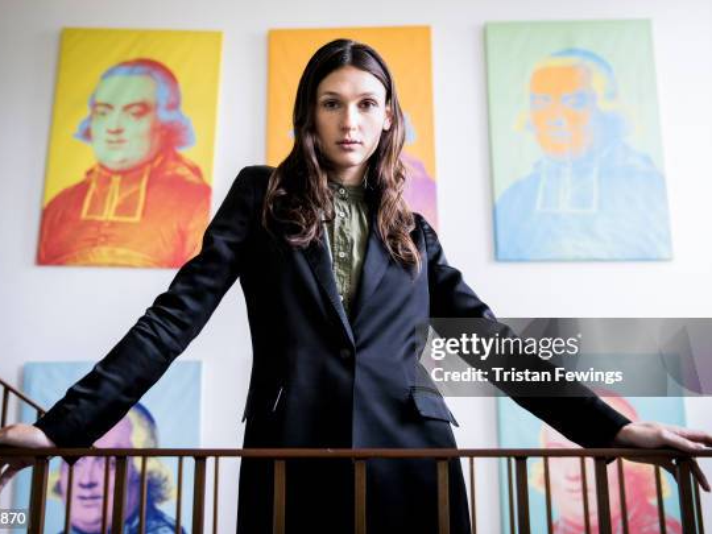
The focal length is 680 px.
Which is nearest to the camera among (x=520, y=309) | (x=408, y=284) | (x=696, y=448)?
(x=696, y=448)

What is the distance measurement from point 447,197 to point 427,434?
7.69ft

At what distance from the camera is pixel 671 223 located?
3422mm

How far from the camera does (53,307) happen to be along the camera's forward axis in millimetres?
3339

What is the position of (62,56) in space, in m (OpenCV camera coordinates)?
(-1.58, -1.14, 3.64)

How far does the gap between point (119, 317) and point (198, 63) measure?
1.40m

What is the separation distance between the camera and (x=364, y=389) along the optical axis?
122cm

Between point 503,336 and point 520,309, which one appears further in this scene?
point 520,309

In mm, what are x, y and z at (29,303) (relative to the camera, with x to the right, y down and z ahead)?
(-1614, 183, 3344)

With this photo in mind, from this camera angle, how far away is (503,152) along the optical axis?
3506mm

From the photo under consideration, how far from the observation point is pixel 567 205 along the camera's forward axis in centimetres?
344

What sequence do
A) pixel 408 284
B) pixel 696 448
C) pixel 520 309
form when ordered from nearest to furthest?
1. pixel 696 448
2. pixel 408 284
3. pixel 520 309

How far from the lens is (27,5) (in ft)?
12.3

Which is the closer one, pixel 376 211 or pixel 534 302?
pixel 376 211

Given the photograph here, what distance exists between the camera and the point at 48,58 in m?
3.67

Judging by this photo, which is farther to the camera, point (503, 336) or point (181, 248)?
point (181, 248)

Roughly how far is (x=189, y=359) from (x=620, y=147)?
2406mm

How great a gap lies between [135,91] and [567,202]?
2324mm

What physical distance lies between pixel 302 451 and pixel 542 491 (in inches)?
95.1

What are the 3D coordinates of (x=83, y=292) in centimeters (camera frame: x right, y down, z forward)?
(-135, 12, 336)

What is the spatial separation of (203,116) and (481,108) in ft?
4.78

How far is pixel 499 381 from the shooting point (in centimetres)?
138

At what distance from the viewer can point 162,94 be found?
360 cm
